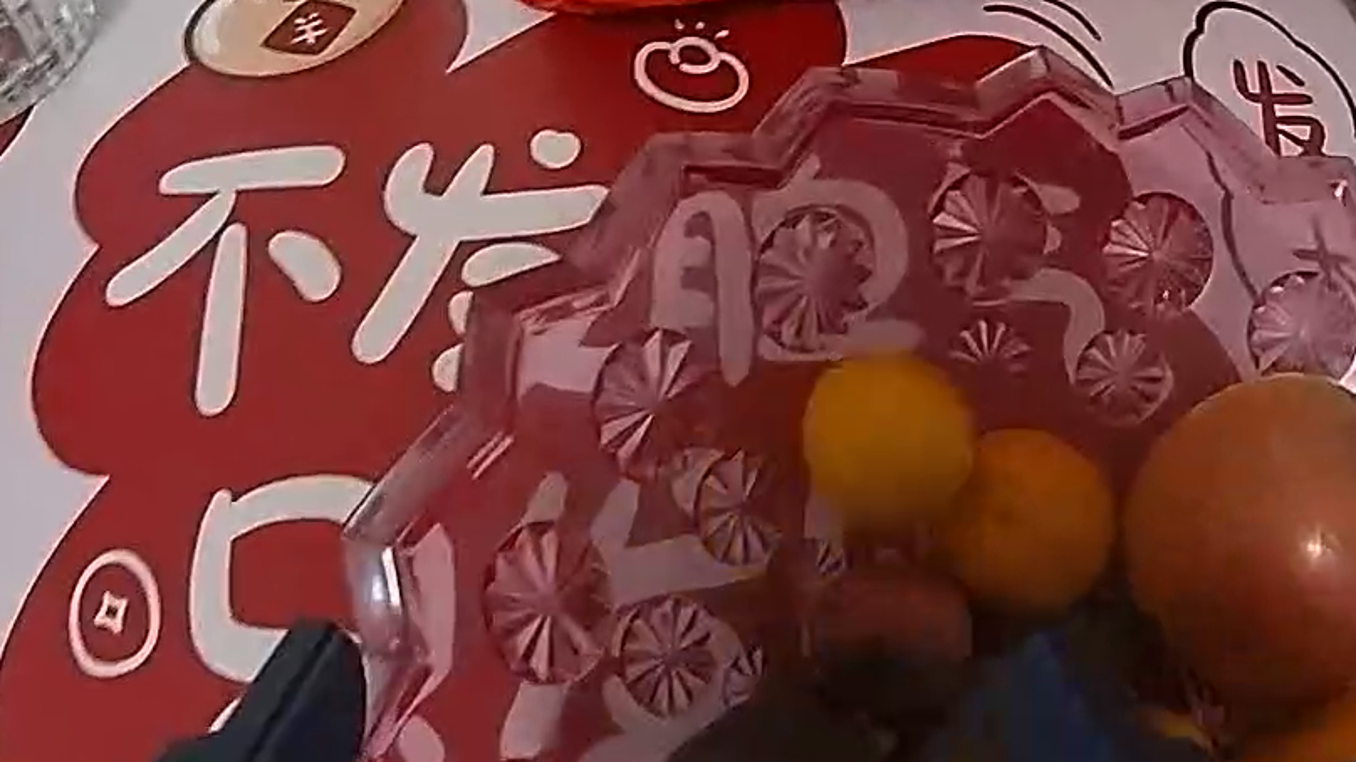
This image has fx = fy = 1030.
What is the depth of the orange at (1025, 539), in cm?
20.8
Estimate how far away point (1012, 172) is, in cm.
21.1
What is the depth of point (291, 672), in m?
0.097
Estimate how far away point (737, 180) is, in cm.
19.5
